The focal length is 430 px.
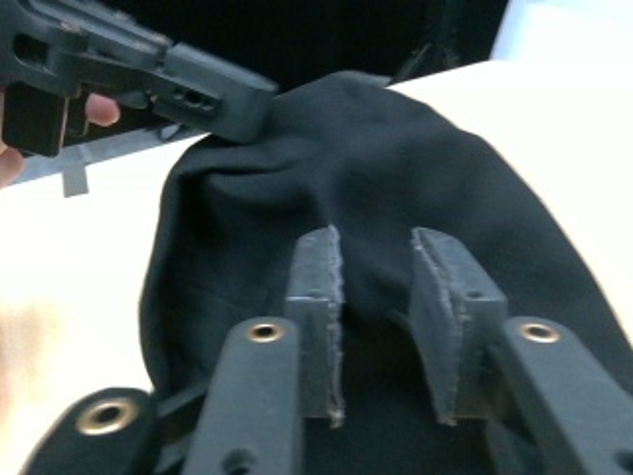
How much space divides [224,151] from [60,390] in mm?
161

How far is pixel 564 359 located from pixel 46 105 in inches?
6.77

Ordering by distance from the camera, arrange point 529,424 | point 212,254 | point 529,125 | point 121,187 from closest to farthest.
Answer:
point 529,424 < point 212,254 < point 121,187 < point 529,125

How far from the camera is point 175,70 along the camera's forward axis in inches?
6.46

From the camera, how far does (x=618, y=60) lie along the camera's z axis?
111.3 centimetres

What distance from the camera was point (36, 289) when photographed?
0.282 metres

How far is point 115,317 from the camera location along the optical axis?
26.8 centimetres

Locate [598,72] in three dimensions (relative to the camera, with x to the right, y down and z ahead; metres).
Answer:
(0.790, -0.463, 1.157)

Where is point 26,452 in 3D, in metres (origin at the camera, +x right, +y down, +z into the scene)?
(-0.139, 0.103, 0.212)

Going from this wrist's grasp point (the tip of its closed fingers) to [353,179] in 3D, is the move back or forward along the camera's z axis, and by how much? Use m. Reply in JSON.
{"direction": "forward", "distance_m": 0.059}

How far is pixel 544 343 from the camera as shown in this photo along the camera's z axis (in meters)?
0.064

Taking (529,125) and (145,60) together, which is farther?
(529,125)

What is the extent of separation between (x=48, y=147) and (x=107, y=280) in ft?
0.475

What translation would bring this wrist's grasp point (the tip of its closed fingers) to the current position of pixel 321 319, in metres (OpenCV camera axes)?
(-0.013, 0.008, -0.036)

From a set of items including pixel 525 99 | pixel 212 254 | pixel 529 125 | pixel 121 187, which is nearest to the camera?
pixel 212 254

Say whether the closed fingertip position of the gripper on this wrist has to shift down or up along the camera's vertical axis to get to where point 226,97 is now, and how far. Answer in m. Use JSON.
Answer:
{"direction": "up", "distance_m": 0.061}

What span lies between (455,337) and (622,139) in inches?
18.51

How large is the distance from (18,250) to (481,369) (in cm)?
33.0

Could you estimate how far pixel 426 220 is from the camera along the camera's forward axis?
17.5 centimetres

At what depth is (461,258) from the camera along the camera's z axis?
90mm

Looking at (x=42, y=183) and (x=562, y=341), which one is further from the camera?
(x=42, y=183)

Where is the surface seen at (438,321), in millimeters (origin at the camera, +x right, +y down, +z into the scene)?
(24, 17, 84)

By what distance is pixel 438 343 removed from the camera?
84 mm

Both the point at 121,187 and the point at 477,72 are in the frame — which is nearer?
the point at 121,187

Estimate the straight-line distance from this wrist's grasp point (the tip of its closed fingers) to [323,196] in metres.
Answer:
0.062

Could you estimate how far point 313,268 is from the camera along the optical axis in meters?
0.089

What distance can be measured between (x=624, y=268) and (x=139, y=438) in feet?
1.126
